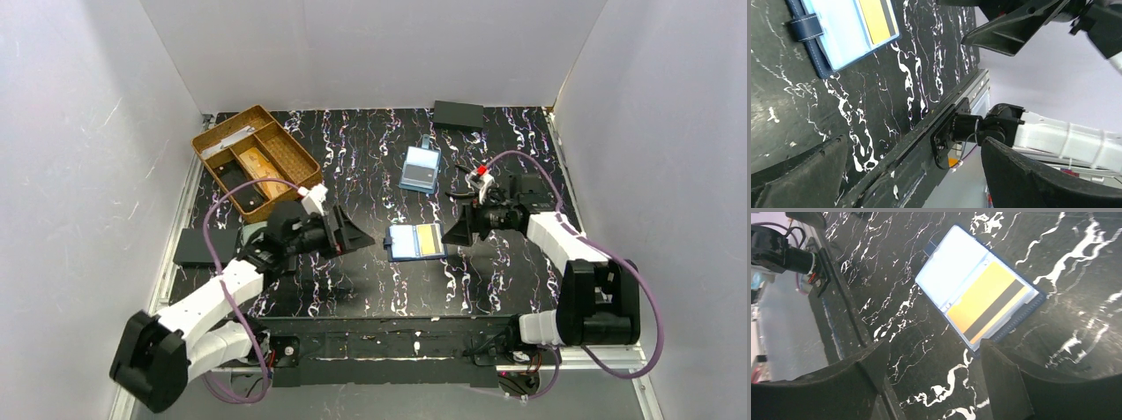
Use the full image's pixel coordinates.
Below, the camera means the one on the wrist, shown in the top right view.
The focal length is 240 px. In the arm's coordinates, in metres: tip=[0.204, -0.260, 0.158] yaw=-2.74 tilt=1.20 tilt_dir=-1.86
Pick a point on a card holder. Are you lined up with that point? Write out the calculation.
Card holder: at (826, 28)
Spot straight below the gripper: (778, 124)
Offset right in the picture ≈ 0.043 m
Offset up in the picture ≈ 0.095 m
Picture right, in the arm's axes = (cos(yaw), sin(yaw)) = (cos(-2.74), sin(-2.74)) = (-0.920, -0.391)
Picture up, in the arm's axes = (-sin(yaw), cos(yaw)) = (0.391, -0.920)
Move = offset right × picture right + offset up × picture up = 0.043 × (-0.920, -0.391) + 0.095 × (0.391, -0.920) = (-0.002, -0.104) m
Goal = tip + move = (0.204, -0.260) + (-0.002, -0.104) = (0.202, -0.364) m
Length of the move = √((-0.002)² + (-0.104)²) = 0.104 m
Lined up (within 0.02 m)? 0.104 ≥ 0.02, so no
